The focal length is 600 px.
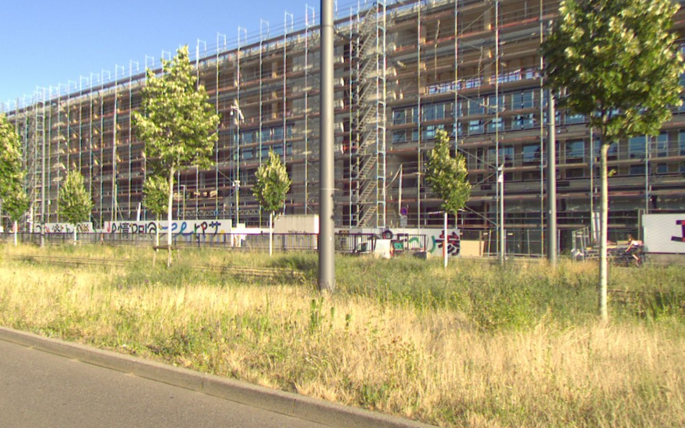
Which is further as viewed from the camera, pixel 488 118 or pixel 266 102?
pixel 266 102

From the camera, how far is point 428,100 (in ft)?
162

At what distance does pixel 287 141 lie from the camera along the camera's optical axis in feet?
185

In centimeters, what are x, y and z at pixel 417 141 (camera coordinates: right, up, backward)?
(600, 578, -5056)

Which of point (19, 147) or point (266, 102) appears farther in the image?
point (266, 102)

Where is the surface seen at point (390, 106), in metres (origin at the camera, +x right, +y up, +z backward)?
(3.88, 8.72, -51.16)

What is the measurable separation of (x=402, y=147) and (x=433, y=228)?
25.5 ft

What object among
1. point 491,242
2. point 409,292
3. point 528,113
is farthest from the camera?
point 491,242

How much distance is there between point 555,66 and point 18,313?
9.27 meters

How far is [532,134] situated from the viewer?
4594 centimetres

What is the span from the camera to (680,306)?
33.4ft

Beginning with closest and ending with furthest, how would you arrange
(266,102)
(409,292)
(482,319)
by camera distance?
(482,319), (409,292), (266,102)

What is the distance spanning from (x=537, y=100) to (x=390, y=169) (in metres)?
12.6

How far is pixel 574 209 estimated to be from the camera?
44040 millimetres

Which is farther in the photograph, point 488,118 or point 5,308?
point 488,118

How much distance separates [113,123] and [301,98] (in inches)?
1273

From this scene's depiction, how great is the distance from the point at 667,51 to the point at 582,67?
138 cm

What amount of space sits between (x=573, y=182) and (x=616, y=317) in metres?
37.0

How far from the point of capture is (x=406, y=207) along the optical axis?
169 ft

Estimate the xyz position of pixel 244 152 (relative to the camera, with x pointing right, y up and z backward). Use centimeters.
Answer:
(-1009, 612, -6093)

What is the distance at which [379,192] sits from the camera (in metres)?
52.8

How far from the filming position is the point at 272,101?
5758 cm

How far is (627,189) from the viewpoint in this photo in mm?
42377
